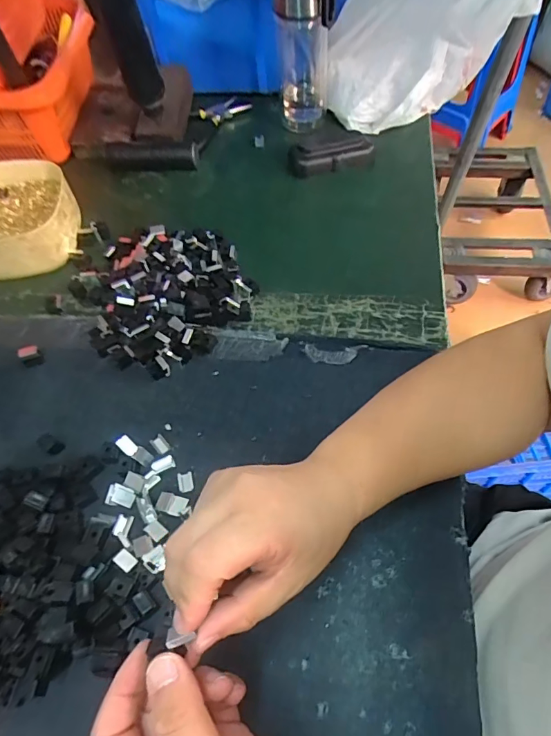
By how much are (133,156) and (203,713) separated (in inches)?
24.65

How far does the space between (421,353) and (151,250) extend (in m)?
0.312

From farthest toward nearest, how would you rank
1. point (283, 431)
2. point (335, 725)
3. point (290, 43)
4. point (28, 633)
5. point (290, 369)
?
1. point (290, 43)
2. point (290, 369)
3. point (283, 431)
4. point (28, 633)
5. point (335, 725)

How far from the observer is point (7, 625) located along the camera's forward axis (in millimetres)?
295

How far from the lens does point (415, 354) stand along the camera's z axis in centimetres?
43.5

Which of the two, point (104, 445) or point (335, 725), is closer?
point (335, 725)

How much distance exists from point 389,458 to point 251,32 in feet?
2.079

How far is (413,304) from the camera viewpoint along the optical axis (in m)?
0.481

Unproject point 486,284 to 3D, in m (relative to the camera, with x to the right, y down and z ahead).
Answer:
(0.707, -0.262, 1.493)

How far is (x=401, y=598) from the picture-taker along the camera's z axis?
0.973 ft

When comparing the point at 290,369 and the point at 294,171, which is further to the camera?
the point at 294,171

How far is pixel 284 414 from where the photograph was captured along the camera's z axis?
402 mm

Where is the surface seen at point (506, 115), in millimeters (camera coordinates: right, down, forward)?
(938, -983, 1914)

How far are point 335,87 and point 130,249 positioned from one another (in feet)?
1.341

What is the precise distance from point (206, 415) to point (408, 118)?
54.0 centimetres

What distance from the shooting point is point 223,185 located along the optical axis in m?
0.641

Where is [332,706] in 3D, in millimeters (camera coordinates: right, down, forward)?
(38, 224, 260)

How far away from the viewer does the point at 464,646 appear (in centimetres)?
27.0

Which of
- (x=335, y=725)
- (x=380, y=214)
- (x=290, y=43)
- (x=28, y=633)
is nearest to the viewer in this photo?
(x=335, y=725)

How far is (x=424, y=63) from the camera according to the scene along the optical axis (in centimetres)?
70.4

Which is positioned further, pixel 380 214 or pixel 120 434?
pixel 380 214

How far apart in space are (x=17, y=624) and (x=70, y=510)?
0.088 metres

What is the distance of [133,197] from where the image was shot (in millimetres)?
635
